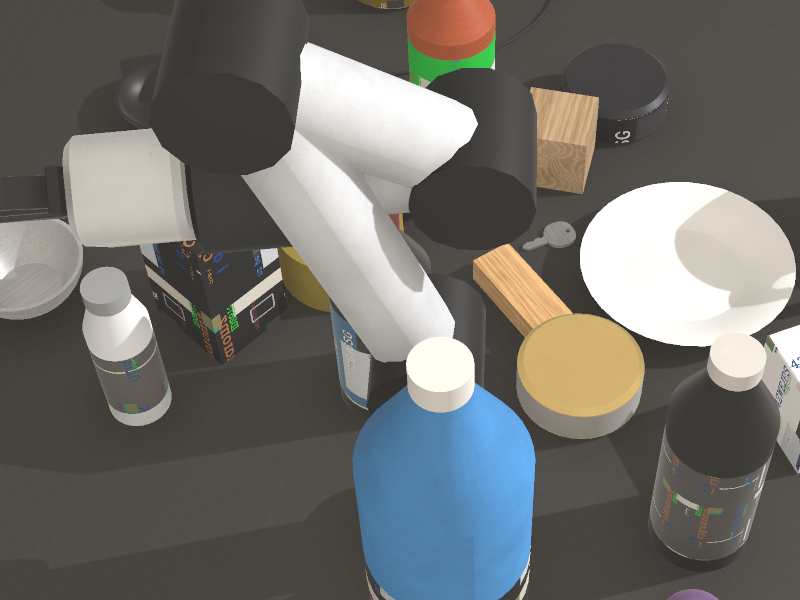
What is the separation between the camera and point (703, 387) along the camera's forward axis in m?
0.810

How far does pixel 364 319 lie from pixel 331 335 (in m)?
0.310

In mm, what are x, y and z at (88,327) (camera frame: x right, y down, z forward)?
(-199, 18, 934)

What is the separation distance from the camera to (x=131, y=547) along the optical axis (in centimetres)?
94.7

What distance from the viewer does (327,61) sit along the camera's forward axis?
2.128 ft

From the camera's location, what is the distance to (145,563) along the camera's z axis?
3.082ft

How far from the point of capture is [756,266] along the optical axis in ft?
3.469

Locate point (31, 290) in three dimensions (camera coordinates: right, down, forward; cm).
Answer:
(-27.1, -0.7, 107.8)

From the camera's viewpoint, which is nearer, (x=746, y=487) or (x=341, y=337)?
(x=746, y=487)

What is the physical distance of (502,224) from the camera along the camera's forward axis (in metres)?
0.717

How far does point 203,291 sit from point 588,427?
270 mm

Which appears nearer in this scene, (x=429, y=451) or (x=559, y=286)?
(x=429, y=451)

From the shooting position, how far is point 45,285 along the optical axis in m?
1.081

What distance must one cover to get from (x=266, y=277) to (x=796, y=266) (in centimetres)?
38.5

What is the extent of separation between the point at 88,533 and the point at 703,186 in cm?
50.9

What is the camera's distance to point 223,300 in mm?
989

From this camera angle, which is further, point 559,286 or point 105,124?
point 105,124
